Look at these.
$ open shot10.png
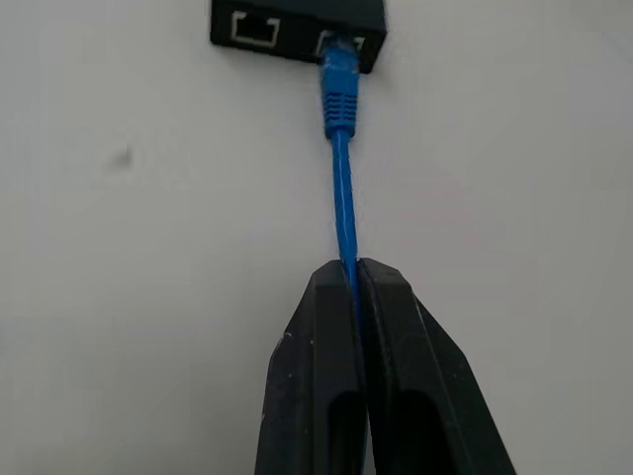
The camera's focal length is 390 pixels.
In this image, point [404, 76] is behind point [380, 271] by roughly 6cm.
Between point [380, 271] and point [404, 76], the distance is 9cm.
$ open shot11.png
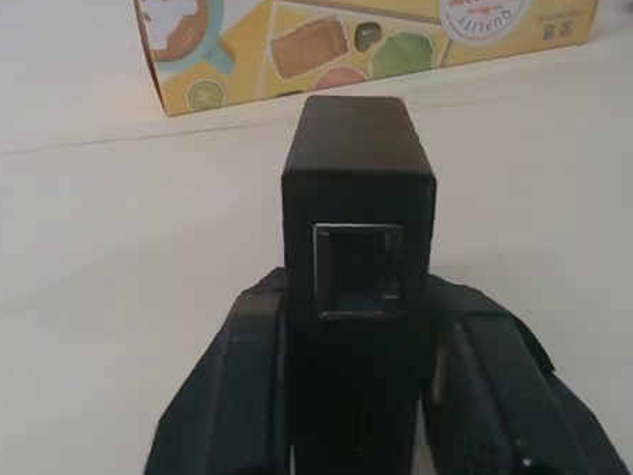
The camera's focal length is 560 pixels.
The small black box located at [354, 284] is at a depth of 8cm.
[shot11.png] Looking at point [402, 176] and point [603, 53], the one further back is point [603, 53].
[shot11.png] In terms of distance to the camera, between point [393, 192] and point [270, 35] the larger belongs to point [270, 35].
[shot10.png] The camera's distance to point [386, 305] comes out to 7cm.
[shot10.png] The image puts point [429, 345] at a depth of 7cm.
